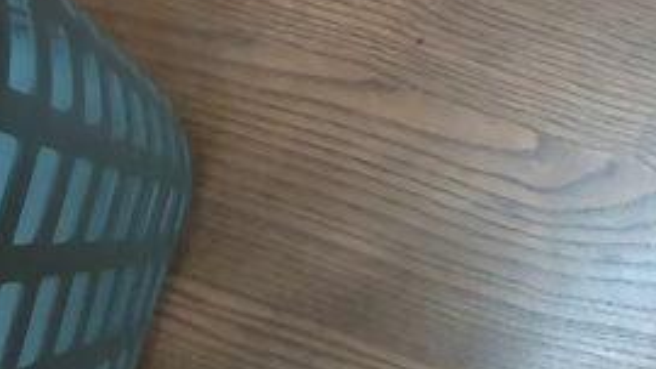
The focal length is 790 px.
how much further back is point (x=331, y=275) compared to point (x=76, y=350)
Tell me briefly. Looks like 10.8 centimeters.
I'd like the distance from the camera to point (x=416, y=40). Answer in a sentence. I'd say 39.3 centimeters.
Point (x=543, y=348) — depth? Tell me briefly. Around 36.7 centimeters.
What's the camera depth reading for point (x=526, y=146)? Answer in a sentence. I'd say 37.9 centimeters.
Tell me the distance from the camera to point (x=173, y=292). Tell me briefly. 40.1 centimeters or so.
